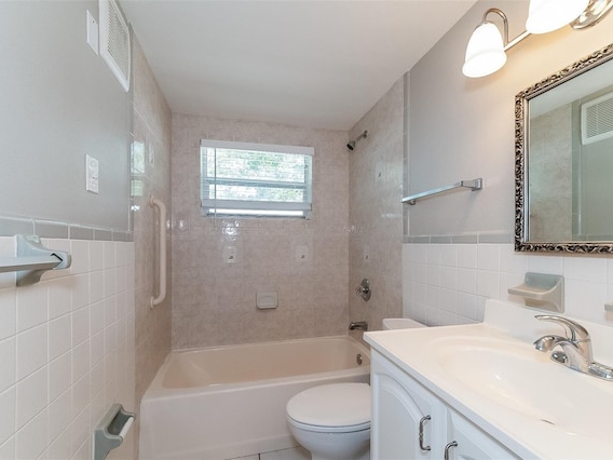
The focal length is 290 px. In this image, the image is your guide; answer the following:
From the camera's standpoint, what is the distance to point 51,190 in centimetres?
83

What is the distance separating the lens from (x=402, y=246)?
5.82 feet

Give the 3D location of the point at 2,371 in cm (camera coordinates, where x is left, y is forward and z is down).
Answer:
(65, 65, 31)

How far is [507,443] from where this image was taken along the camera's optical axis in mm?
493

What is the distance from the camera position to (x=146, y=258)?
165 centimetres

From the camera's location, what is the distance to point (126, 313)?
4.42ft

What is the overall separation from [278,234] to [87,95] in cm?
169

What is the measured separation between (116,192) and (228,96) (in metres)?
1.18

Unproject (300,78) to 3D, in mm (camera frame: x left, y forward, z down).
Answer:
(34, 1830, -962)

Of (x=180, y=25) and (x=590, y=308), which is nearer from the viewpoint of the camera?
(x=590, y=308)

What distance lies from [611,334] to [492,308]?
376 millimetres

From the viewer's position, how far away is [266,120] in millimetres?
2476

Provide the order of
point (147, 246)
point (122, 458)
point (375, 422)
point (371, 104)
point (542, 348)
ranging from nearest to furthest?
point (542, 348) → point (375, 422) → point (122, 458) → point (147, 246) → point (371, 104)

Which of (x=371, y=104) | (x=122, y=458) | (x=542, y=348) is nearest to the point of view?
(x=542, y=348)

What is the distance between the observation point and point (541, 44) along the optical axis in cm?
96

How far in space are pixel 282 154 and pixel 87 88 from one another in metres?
1.64

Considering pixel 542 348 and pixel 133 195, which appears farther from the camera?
pixel 133 195

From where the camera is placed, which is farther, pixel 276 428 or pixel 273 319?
pixel 273 319

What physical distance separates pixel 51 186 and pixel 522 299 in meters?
1.55

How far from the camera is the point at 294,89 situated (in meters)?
1.96

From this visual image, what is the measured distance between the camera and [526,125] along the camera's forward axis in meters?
1.00

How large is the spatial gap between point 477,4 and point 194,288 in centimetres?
248

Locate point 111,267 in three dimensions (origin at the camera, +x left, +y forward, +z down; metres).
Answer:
(0.77, 1.18, 0.15)
